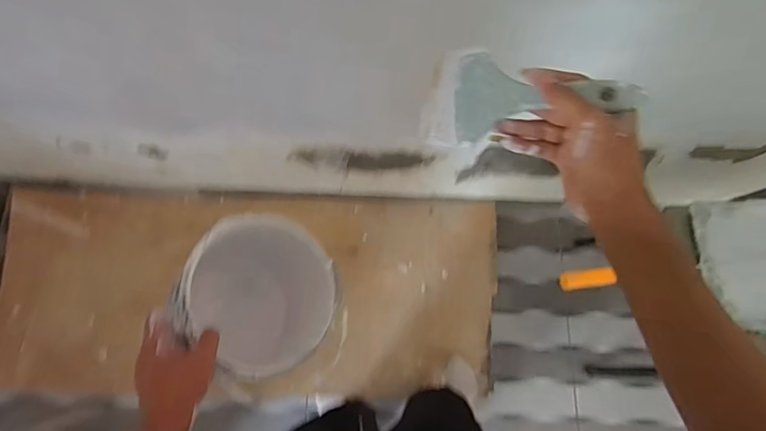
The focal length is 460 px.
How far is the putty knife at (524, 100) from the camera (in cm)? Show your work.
Edge pixels: (453, 97), (643, 97)
Physical size parallel to the image plane: about 16.7 cm
Apparent size = 643 - 453 = 190 px
Distance from the camera = focal length * physical size / apparent size = 460 * 16.7 / 190 = 40.4 cm
